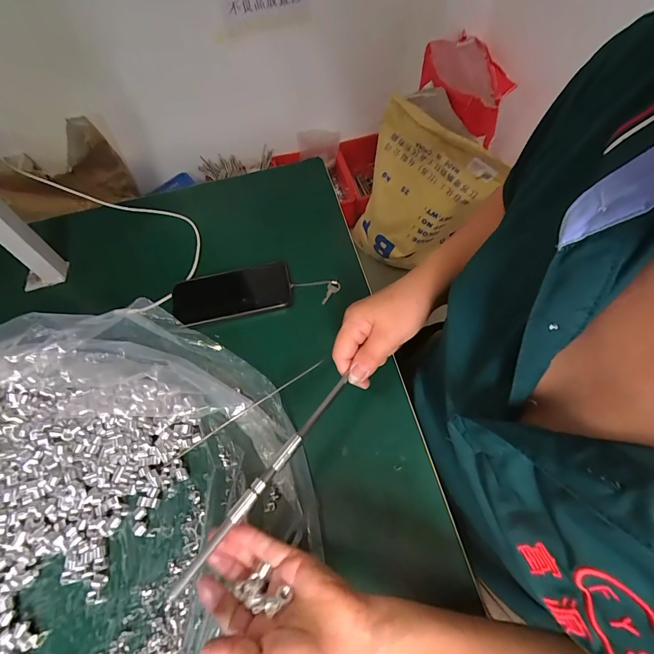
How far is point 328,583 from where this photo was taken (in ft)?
0.824

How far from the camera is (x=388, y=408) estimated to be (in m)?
0.397

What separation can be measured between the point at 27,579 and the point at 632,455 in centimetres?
49.0

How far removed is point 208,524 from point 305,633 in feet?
0.497

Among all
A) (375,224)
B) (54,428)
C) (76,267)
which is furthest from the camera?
(375,224)

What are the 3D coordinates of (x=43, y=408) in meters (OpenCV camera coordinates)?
(-0.309, 0.089, 0.392)

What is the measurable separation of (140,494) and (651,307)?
0.431m

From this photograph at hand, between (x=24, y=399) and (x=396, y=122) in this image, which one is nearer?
(x=24, y=399)

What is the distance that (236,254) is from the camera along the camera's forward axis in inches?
24.76

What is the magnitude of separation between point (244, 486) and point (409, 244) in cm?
101.0

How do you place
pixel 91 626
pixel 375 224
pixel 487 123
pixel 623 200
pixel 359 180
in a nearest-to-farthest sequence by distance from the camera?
pixel 623 200 < pixel 91 626 < pixel 487 123 < pixel 375 224 < pixel 359 180

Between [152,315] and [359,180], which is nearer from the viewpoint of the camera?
[152,315]

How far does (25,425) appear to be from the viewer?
0.383 m

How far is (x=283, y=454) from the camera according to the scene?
1.001 feet

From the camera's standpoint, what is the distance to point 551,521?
188 millimetres

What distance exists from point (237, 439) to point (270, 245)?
375 millimetres

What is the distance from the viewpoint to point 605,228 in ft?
0.537

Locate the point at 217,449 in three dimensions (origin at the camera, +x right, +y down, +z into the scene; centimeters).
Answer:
(-11.8, 13.2, 38.8)

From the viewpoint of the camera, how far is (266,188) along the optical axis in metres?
0.600

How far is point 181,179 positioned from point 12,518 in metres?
1.287

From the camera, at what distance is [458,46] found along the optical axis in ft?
3.704

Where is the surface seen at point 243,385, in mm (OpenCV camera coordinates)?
(-97, 68, 418)

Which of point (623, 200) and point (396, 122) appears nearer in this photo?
point (623, 200)
